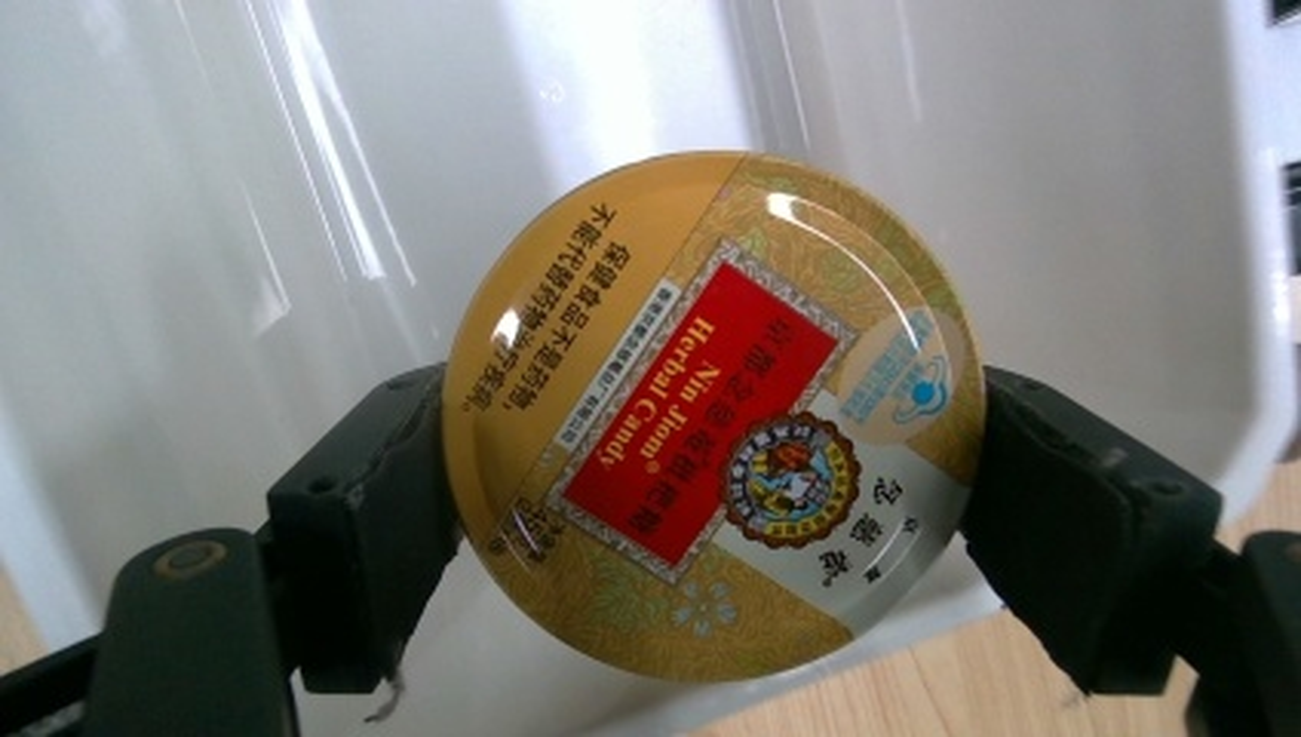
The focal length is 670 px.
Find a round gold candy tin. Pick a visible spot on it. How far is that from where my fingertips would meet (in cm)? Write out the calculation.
Where the fingertips would meet: pixel (702, 406), depth ≈ 11.2 cm
Round gold candy tin: pixel (716, 391), depth ≈ 8.0 cm
Ahead = object depth - fingertip depth = 8.0 - 11.2 = -3.2 cm
Right of the fingertips ≈ -0.1 cm
Down from the fingertips ≈ -0.4 cm
Distance = √(ahead² + right² + down²) = √((-3.2)² + (-0.1)² + (-0.4)²) = 3.2 cm
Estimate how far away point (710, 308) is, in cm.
7.8
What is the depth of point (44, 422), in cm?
18.7
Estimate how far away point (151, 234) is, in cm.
18.4
